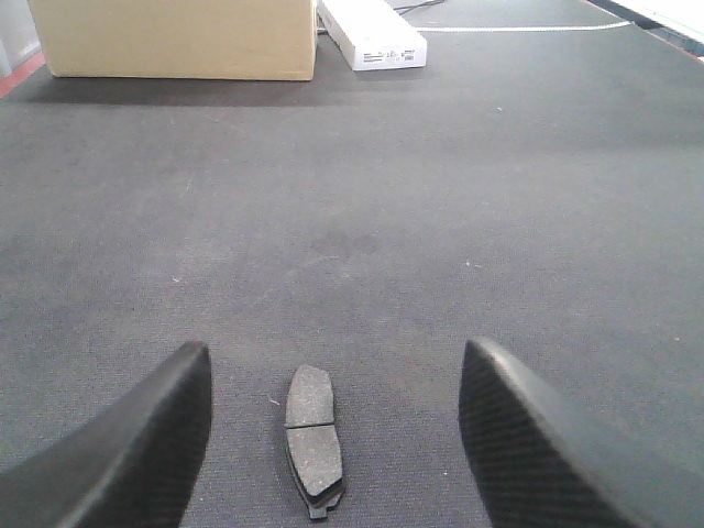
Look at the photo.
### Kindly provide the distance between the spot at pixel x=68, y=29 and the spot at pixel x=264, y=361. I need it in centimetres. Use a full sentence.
The real-world distance between the spot at pixel x=68, y=29 and the spot at pixel x=264, y=361 is approximately 76.5 cm.

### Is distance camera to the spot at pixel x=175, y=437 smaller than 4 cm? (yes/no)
no

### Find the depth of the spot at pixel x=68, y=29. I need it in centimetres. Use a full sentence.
The depth of the spot at pixel x=68, y=29 is 90.7 cm.

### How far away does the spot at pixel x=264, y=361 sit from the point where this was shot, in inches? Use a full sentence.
Measured from the camera, the spot at pixel x=264, y=361 is 16.7 in away.

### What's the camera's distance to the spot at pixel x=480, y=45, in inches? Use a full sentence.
The z-distance from the camera to the spot at pixel x=480, y=45 is 44.6 in.

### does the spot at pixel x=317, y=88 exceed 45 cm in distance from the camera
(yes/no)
yes

